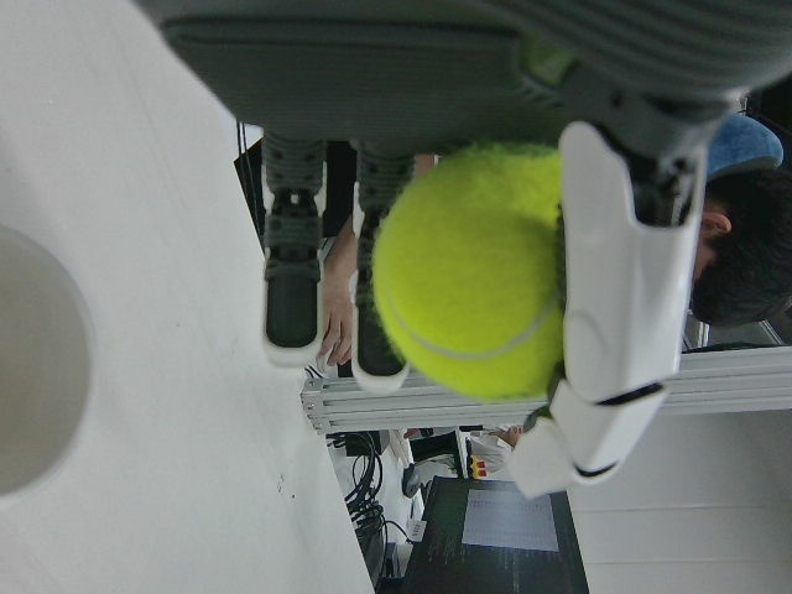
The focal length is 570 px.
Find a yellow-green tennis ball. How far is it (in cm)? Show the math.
Pixel: (465, 284)
Edge pixels: (465, 150), (469, 394)
Apparent size = √((469 - 465)² + (394 - 150)²) = 244 px
Actual size ≈ 5.0 cm
Distance from the camera = focal length · actual size / apparent size = 570 · 5.0 / 244 = 11.7 cm
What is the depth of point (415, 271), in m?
0.112
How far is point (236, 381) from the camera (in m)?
0.551
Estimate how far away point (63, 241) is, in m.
0.349
